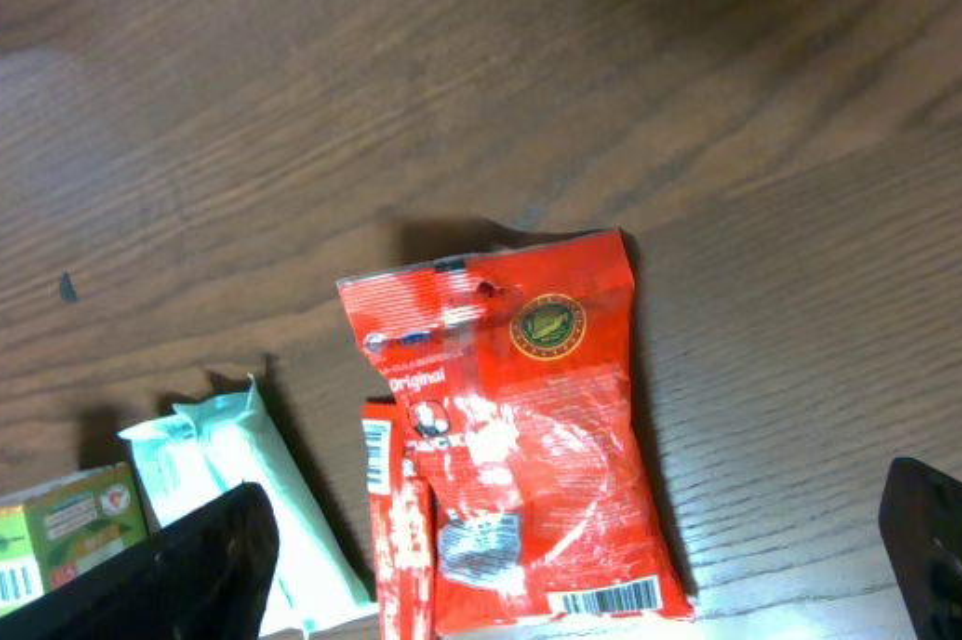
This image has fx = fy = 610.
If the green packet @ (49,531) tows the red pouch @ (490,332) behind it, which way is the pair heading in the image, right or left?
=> left
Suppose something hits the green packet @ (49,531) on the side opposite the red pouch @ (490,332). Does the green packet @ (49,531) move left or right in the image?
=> right
